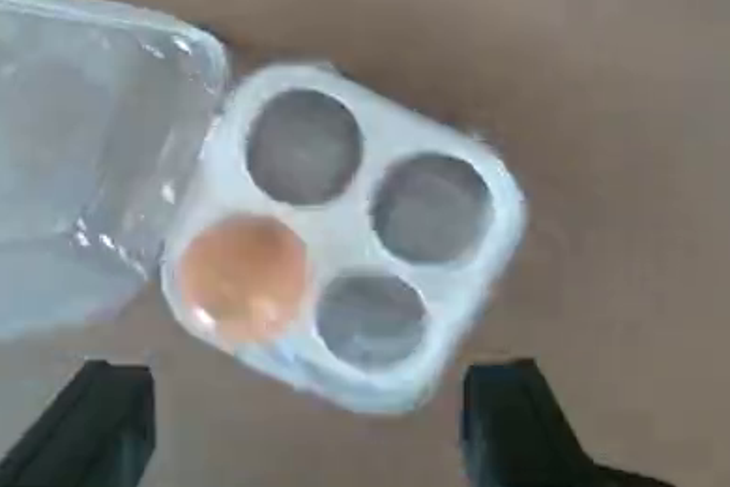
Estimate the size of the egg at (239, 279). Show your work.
Actual span ≈ 4.0 cm
Edge pixels: (180, 279), (306, 279)
Apparent span = 306 - 180 = 126 px
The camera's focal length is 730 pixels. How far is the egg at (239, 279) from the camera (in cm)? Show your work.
Distance = focal length · actual span / apparent span = 730 · 4.0 / 126 = 23.2 cm
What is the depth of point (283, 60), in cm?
26.0
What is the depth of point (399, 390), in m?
0.253
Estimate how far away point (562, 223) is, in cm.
26.6
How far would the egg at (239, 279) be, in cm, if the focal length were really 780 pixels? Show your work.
Distance = focal length · actual span / apparent span = 780 · 4.0 / 126 = 24.8 cm
